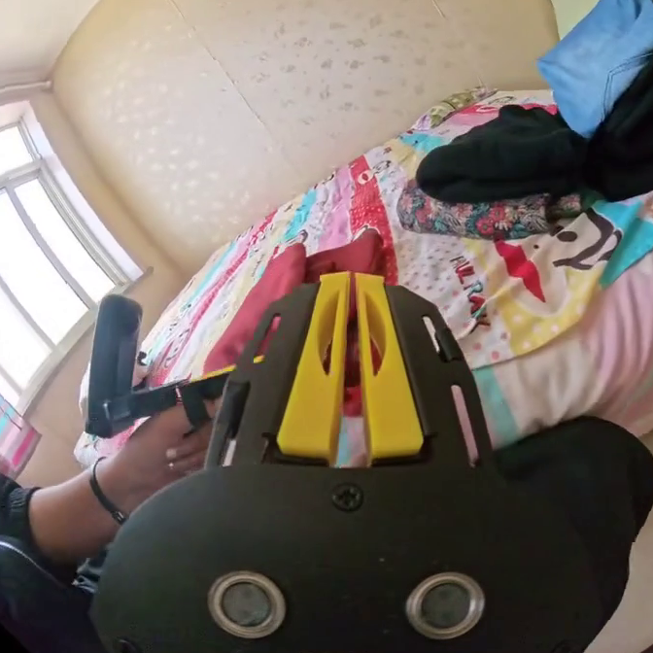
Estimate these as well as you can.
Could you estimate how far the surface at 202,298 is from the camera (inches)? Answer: about 45.9 inches
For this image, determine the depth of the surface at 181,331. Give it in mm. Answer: about 995 millimeters
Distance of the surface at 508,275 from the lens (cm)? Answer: about 26.9 centimeters
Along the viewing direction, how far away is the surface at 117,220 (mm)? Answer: about 1801 millimeters
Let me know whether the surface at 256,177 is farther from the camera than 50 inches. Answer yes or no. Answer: yes
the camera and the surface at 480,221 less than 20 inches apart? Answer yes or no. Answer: yes
